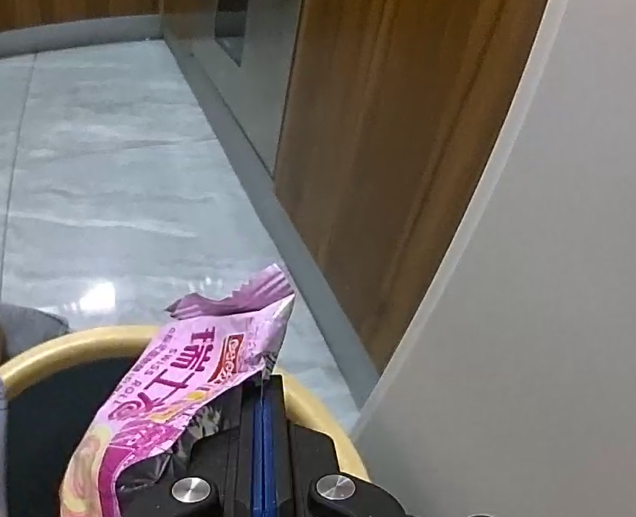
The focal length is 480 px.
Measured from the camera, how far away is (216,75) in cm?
92.0

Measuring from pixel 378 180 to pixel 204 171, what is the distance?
53.2 cm

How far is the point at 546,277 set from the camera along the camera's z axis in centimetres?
16.7

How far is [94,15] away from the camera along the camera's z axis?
1.285 meters

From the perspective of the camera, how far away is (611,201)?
0.136m

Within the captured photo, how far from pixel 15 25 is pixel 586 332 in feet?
5.435

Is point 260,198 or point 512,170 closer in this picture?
point 512,170

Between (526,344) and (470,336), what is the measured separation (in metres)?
0.034

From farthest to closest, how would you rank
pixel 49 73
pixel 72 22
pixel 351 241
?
1. pixel 72 22
2. pixel 49 73
3. pixel 351 241

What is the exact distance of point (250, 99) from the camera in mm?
750

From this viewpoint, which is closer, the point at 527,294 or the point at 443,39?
the point at 527,294

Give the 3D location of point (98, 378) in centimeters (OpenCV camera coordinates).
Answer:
(-14.3, 7.9, 28.1)

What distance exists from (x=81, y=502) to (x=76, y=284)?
62.0 centimetres

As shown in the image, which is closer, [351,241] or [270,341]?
[270,341]

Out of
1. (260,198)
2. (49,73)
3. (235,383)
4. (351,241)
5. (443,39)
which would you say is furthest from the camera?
(49,73)

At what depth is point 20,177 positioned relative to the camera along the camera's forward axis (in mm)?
788

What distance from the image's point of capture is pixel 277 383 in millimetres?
112

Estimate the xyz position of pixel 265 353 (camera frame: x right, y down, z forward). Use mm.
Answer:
(-13, 23, 113)

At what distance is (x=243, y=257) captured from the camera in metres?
0.742

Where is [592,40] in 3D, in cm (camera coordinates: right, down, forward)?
(9.4, -7.3, 12.8)

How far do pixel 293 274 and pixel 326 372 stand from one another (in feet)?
0.570

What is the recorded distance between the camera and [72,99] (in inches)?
41.37

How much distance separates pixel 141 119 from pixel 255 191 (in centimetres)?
42.4
